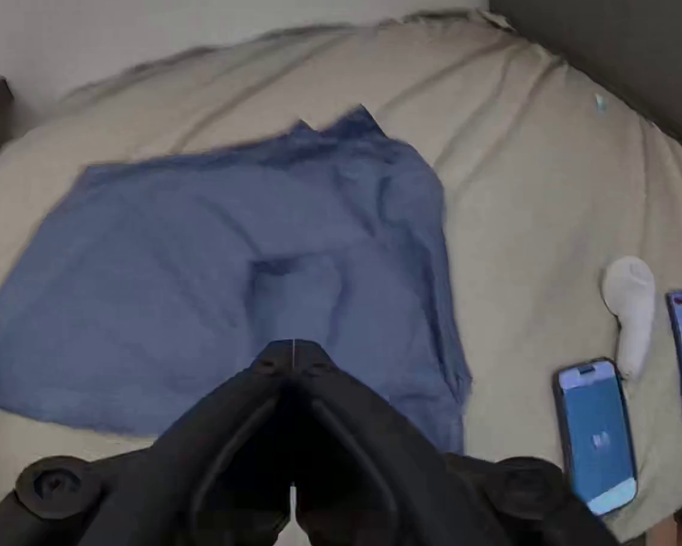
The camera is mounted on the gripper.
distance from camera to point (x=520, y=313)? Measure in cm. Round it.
~34 cm

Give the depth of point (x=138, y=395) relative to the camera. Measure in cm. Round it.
~30 cm

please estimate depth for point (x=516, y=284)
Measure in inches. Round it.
~14 in

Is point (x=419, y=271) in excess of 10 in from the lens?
yes

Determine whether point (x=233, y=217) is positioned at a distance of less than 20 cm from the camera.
no

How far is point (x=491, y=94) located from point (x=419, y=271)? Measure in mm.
~480 mm

